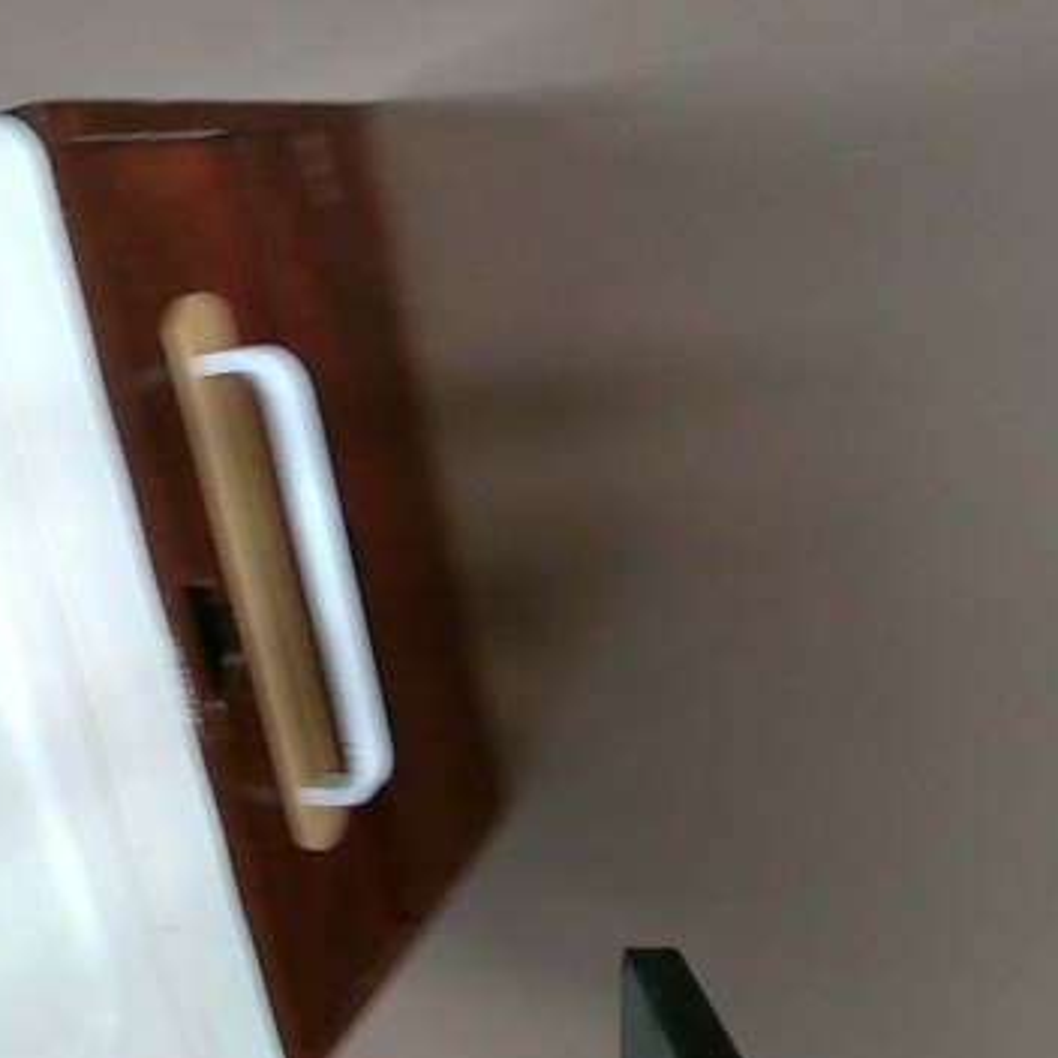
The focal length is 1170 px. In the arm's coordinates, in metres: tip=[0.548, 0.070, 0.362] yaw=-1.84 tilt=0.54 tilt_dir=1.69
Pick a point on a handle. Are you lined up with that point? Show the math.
Handle: at (311, 575)
Where the gripper would land: (766, 385)
Error right in the image ~ -0.129 m
Error up in the image ~ -0.055 m
Image right, in the arm's axes = (cos(yaw), sin(yaw)) = (cos(-1.84), sin(-1.84)) = (-0.266, -0.964)
Image up, in the arm's axes = (-sin(yaw), cos(yaw)) = (0.964, -0.266)
Move = error right * image right + error up * image up = -0.129 * (-0.266, -0.964) + (-0.055) * (0.964, -0.266) = (-0.019, 0.139) m
New position = tip + move = (0.548, 0.070) + (-0.019, 0.139) = (0.529, 0.209) m
Length of the move = sqrt((-0.019)**2 + 0.139**2) = 0.140 m
Lined up (within 0.02 m)? 0.140 >= 0.02, so no
